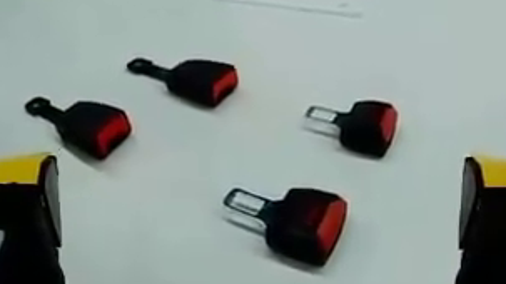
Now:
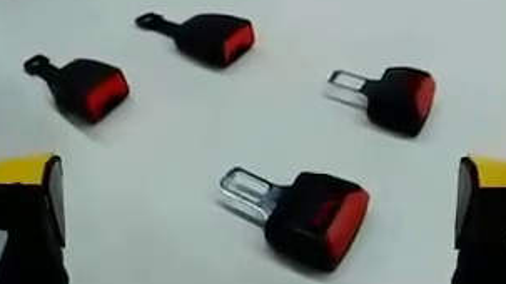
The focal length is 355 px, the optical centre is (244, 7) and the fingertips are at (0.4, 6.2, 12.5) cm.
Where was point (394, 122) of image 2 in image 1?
[364, 147]
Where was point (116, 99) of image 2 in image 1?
[120, 137]
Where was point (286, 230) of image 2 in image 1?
[284, 234]
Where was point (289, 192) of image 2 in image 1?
[282, 205]
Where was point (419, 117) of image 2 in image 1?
[385, 142]
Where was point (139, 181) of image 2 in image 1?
[149, 205]
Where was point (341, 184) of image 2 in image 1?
[324, 195]
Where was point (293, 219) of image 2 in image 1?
[288, 225]
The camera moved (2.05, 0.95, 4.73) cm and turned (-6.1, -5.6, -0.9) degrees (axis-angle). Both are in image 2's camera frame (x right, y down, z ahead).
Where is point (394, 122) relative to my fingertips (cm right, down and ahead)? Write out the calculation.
Same point in image 1: (364, 147)
Lens distortion: too large to triangulate
Estimated depth ≈ 23.4 cm
Right of the camera ≈ 11.1 cm
Down from the camera ≈ 8.5 cm
From the fingertips = (right, down, depth) − fingertips = (11.1, 8.5, 23.4) − (0.4, 6.2, 12.5) = (10.7, 2.3, 10.9) cm
Between the fingers? no
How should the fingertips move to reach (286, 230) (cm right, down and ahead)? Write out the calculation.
Same point in image 1: (284, 234)
Lens distortion: too large to triangulate
Estimated depth ≈ 15.5 cm
Right of the camera ≈ 2.2 cm
Down from the camera ≈ 11.4 cm
From the fingertips = (right, down, depth) − fingertips = (2.2, 11.4, 15.5) − (0.4, 6.2, 12.5) = (1.8, 5.2, 3.0) cm
Between the fingers? no
